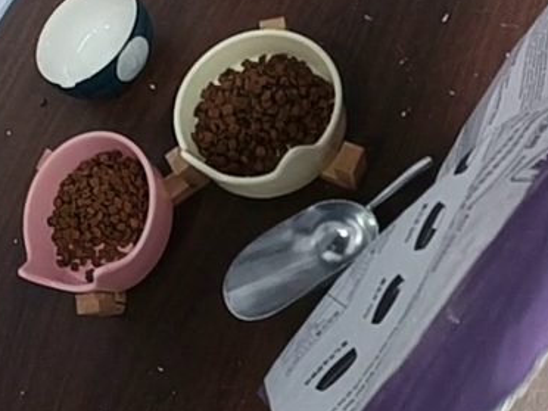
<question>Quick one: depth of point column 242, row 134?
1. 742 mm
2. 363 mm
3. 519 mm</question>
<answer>2</answer>
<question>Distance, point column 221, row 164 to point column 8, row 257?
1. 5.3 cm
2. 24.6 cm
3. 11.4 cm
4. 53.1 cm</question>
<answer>2</answer>
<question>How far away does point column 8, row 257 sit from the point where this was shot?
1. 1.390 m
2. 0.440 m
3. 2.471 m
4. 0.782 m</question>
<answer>2</answer>
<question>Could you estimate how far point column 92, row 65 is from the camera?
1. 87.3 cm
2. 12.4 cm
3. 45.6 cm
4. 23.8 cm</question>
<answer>3</answer>
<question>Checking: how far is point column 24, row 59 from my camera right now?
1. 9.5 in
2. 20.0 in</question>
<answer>2</answer>
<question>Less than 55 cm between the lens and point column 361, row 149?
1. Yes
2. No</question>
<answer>1</answer>
